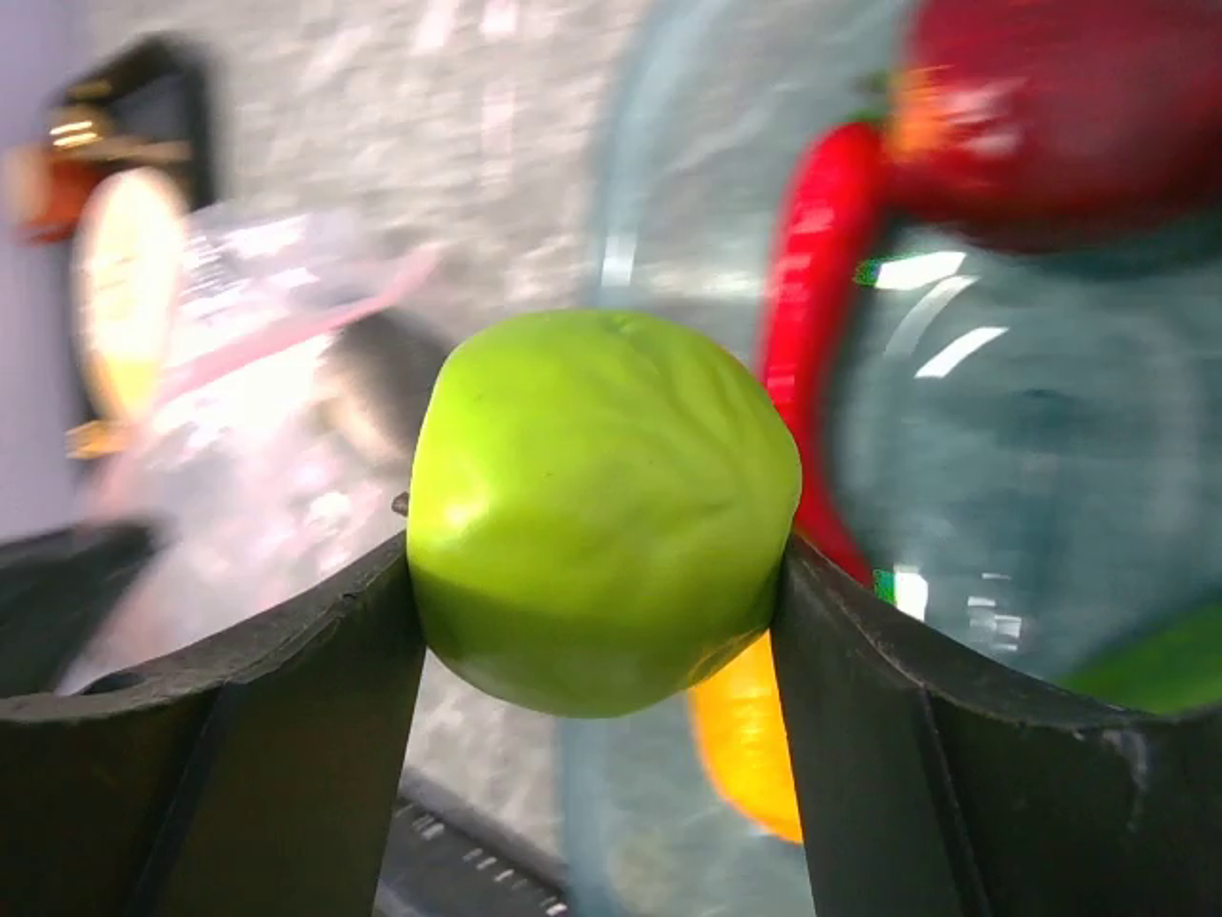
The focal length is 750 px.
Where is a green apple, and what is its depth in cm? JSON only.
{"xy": [604, 507], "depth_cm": 11.5}
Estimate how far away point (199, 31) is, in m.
0.520
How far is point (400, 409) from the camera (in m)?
0.428
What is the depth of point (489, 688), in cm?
13.2
